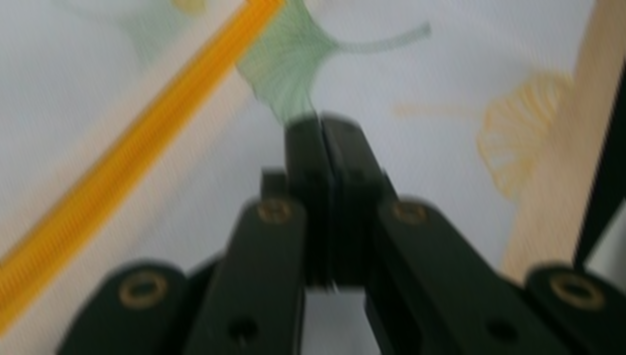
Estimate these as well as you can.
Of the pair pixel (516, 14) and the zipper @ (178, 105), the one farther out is pixel (516, 14).
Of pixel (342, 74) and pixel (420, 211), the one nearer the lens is pixel (420, 211).
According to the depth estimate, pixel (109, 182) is 13.3 centimeters from the camera.
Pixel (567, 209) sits 15.1 centimeters from the camera.
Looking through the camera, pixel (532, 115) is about 16.3 centimeters away.
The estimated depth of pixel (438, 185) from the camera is 14.7 centimeters.
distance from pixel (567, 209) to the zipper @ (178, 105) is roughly 14.8 centimeters
